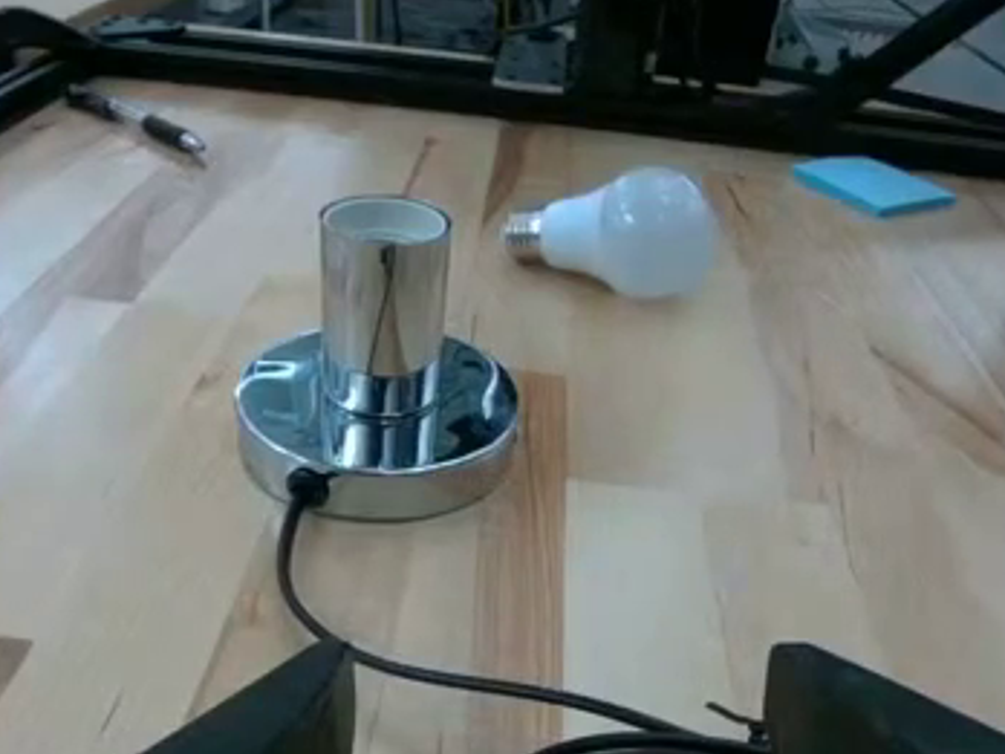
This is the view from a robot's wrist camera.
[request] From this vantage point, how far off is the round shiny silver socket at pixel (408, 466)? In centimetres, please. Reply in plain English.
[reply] The estimated depth of the round shiny silver socket at pixel (408, 466) from the camera is 29.0 cm.
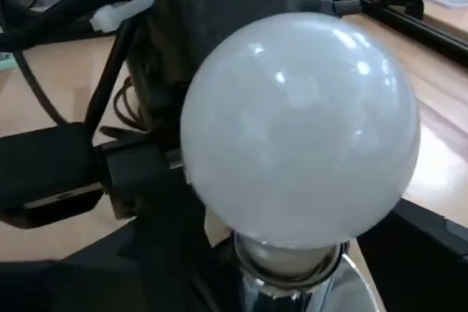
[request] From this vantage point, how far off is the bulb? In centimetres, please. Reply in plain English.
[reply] The estimated depth of the bulb from the camera is 6.0 cm.
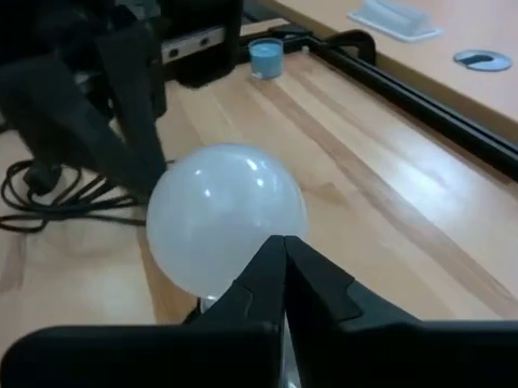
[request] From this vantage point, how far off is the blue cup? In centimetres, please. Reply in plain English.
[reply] The estimated depth of the blue cup from the camera is 50.8 cm.
